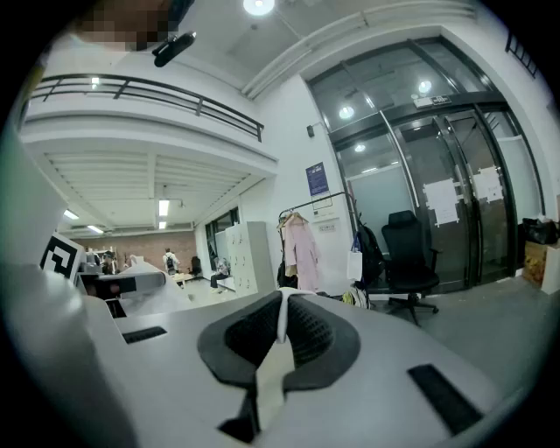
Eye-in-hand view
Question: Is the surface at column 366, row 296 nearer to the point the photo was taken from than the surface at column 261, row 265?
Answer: yes

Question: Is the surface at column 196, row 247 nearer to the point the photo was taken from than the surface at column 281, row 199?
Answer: no

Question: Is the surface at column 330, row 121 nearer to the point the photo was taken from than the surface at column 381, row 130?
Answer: no

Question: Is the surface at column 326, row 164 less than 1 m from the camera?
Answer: no

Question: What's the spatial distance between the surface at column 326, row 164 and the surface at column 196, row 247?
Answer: about 6.44 m

